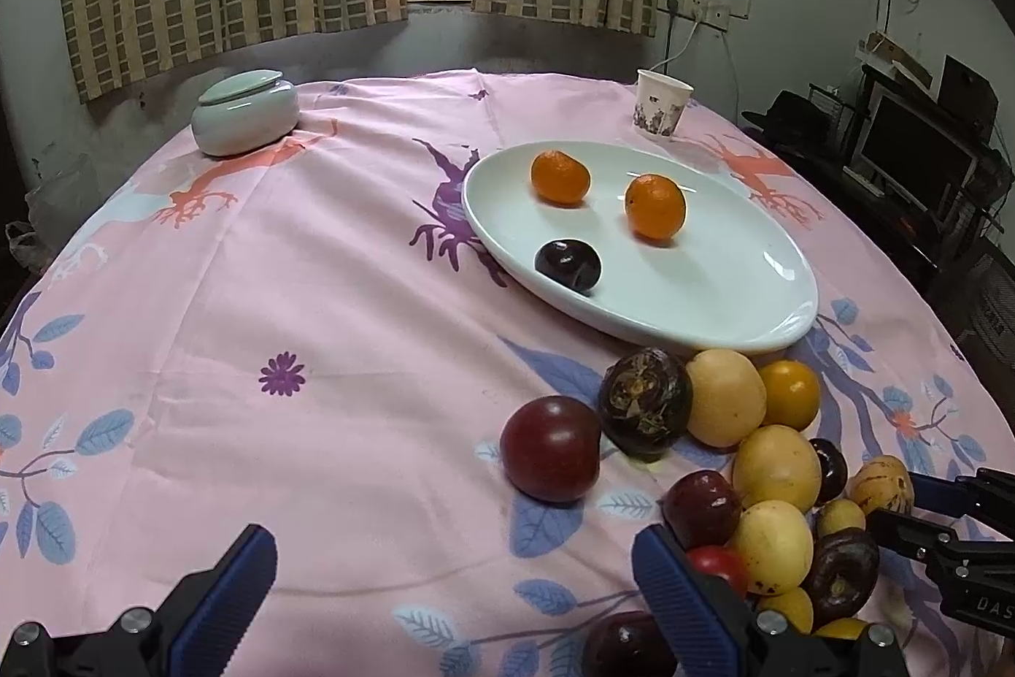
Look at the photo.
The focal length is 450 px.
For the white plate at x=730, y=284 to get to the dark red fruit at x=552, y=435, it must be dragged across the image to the left.
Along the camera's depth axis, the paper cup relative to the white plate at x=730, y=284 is farther.
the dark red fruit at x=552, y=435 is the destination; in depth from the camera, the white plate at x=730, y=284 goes closer
